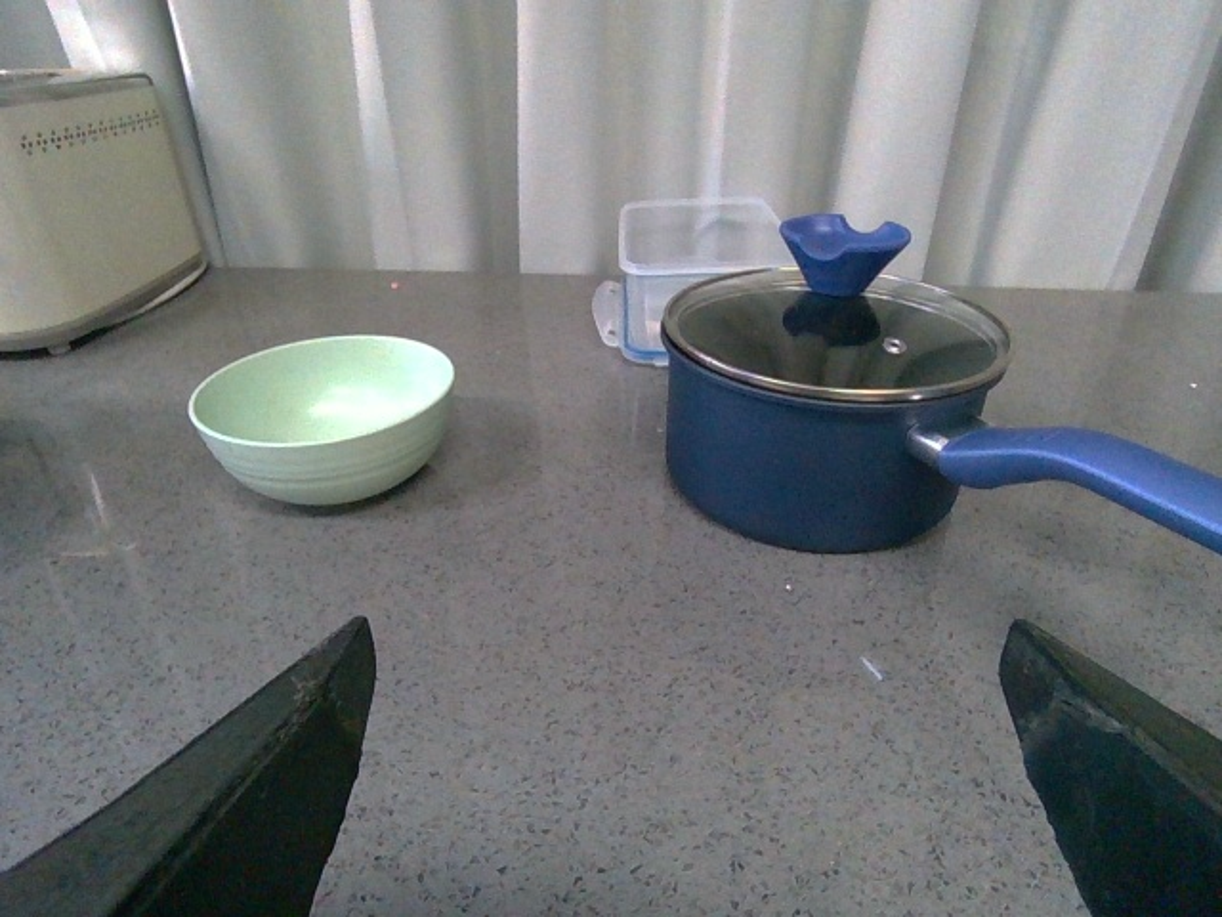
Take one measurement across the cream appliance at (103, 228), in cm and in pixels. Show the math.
Physical size: about 20.6 cm
Edge pixels: (103, 75), (103, 327)
Size in the image = 327 - 75 = 252 px
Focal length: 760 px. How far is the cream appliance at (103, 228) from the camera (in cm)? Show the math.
Distance = focal length * physical size / size in the image = 760 * 20.6 / 252 = 62.1 cm
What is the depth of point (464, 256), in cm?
76.0
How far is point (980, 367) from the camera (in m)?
0.336
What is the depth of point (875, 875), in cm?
23.0
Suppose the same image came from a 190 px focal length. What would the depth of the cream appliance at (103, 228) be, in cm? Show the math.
Distance = focal length * physical size / size in the image = 190 * 20.6 / 252 = 15.5 cm
